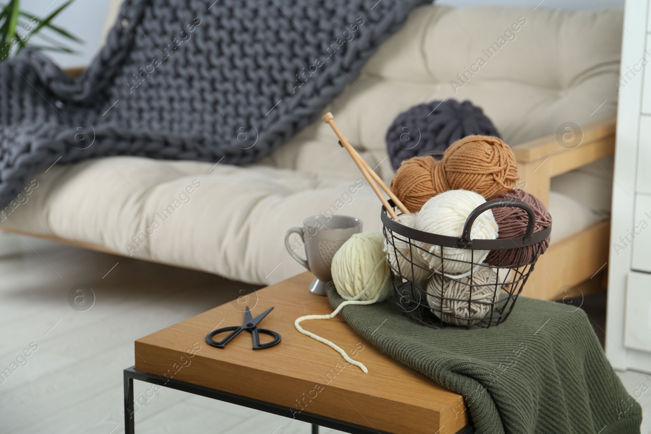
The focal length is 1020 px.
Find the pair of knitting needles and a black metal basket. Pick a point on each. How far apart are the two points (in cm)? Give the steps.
Pair of knitting needles: pixel (367, 170), depth ~ 146.2 cm
Black metal basket: pixel (459, 290), depth ~ 136.9 cm
Difference in the image plane ~ 20.3 cm
Depth difference = 146.2 - 136.9 = 9.3 cm
Total distance = sqrt(difference in the image plane**2 + depth difference**2) = sqrt(20.3**2 + 9.3**2) = 22.3 cm
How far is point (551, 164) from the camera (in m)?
2.17
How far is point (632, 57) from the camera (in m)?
2.19
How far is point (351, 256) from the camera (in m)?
1.48
